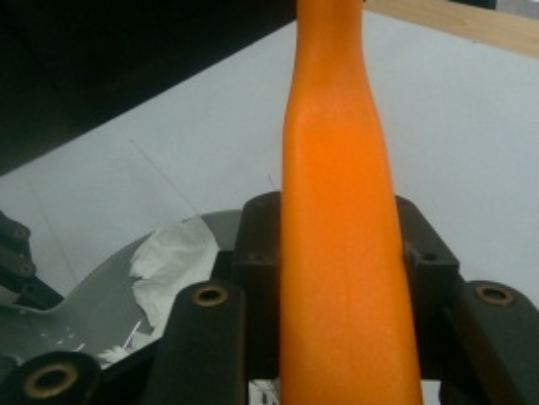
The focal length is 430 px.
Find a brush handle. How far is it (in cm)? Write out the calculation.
Position in the image: (340, 253)
Edges: (280, 204), (395, 203)
Apparent span = √((395 - 280)² + (204 - 203)²) = 115 px
Real span ≈ 2.3 cm
Distance from the camera = focal length × real span / apparent span = 430 × 2.3 / 115 = 8.6 cm
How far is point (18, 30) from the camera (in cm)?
89.6
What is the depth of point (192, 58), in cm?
108.4
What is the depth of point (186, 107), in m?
0.41
